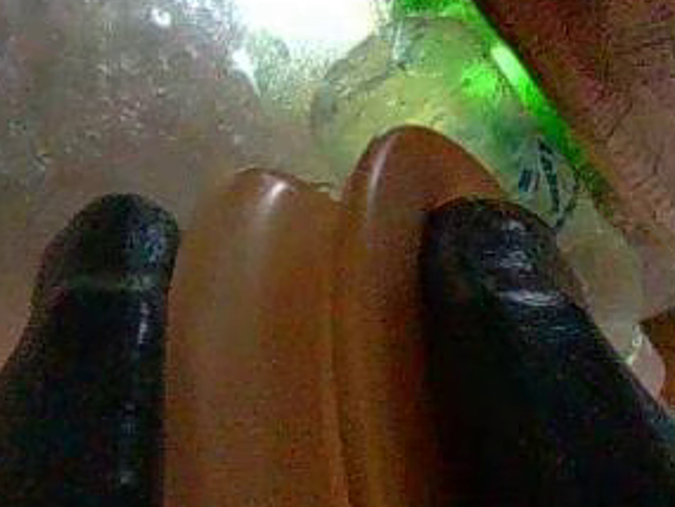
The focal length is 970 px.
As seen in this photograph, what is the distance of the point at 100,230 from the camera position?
0.290 feet

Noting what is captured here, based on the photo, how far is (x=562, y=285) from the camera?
84 mm

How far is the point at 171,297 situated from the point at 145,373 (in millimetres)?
14

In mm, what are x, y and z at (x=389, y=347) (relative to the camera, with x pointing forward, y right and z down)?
(81, 4, 8)

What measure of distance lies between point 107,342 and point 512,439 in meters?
0.030

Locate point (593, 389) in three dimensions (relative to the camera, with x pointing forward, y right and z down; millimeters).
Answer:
(69, 17, 9)

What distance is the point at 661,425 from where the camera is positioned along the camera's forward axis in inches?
2.73

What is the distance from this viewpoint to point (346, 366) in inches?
3.11

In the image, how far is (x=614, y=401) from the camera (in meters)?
0.069

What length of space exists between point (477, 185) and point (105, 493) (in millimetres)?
62

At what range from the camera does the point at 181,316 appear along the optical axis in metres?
0.084

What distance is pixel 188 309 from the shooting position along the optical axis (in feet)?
0.275

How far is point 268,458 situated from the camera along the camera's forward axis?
0.075m

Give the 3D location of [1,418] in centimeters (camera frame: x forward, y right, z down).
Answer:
(6.6, -2.3, 1.2)

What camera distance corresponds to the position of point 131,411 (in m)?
0.068
